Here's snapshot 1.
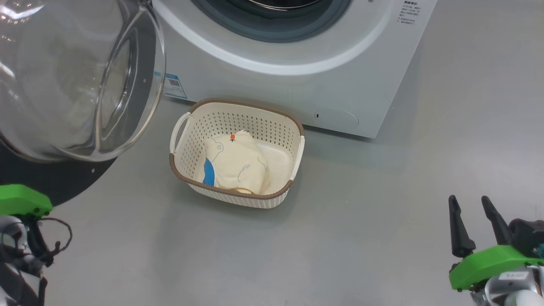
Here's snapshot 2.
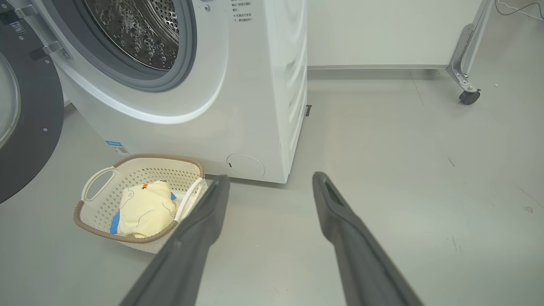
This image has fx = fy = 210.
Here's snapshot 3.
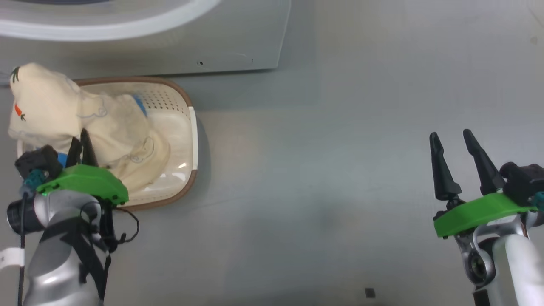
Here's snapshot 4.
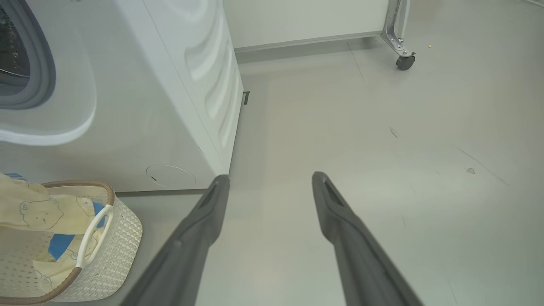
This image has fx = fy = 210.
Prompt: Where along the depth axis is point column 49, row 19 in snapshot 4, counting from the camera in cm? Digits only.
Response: 23.8

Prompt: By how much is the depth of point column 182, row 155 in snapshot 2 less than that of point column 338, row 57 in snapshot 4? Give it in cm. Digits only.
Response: 27.6

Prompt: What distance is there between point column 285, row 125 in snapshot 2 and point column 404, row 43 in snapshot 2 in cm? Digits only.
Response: 69.1

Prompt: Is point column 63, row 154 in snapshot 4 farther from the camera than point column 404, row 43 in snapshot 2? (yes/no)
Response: No.

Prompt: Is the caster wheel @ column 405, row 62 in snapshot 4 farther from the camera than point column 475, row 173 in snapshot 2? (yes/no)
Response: Yes.

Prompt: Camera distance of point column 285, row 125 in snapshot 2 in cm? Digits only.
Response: 49.5

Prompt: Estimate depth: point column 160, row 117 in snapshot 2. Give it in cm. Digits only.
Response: 52.6

